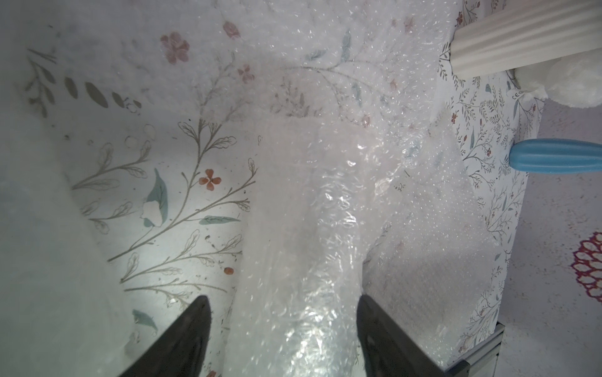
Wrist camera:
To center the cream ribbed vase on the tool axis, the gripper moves 22.5 cm to the right and 12.1 cm up.
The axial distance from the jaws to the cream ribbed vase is 20.9 cm.
